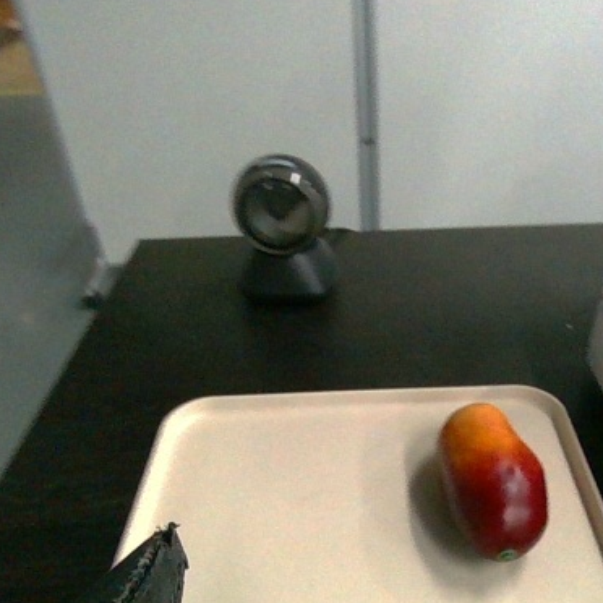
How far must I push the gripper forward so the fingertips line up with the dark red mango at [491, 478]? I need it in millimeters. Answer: That'd be 225mm.
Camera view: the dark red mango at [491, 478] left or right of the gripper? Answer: Should be right.
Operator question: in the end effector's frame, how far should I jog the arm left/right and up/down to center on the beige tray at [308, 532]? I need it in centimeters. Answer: Move 5.9cm left and 21.5cm down.
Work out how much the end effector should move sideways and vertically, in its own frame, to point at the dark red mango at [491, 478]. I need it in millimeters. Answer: You'd move 51mm right and 161mm down.
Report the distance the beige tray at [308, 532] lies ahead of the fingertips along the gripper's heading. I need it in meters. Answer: Around 0.240m to go.
